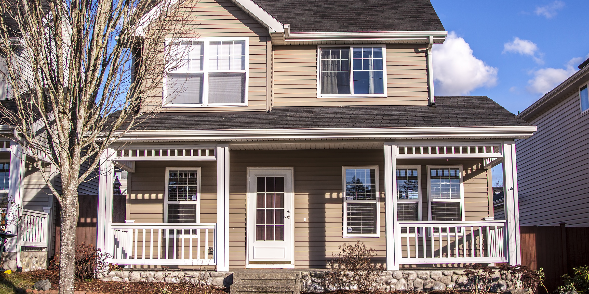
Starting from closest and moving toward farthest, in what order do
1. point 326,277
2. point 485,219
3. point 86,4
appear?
point 86,4 < point 326,277 < point 485,219

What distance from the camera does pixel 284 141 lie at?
28.7 ft

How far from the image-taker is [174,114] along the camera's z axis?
956 cm

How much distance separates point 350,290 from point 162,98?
17.7 ft

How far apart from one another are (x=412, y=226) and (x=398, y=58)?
398 cm

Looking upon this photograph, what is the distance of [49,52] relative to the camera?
6031mm

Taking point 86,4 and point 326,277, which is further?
point 326,277

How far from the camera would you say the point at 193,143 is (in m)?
8.74

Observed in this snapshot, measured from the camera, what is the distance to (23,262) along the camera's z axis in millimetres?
9000

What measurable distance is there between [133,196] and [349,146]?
15.2 ft

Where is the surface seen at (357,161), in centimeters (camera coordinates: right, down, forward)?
(132, 29, 984)

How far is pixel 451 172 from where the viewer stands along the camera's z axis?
9945 mm

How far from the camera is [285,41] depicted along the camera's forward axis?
10.3 metres

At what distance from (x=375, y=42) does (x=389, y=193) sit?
3.73m

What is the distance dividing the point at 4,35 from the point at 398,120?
645 centimetres

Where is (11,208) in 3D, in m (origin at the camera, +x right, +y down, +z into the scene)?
(-5.54, 1.21, 9.23)

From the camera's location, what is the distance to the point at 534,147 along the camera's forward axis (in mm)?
13711

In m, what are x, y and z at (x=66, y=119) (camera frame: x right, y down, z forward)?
(-2.87, -0.35, 5.95)

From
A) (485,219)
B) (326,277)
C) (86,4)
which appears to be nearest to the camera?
(86,4)

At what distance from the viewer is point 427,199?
978 cm

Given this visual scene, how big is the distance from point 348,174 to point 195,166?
3222 millimetres

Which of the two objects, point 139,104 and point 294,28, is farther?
point 294,28
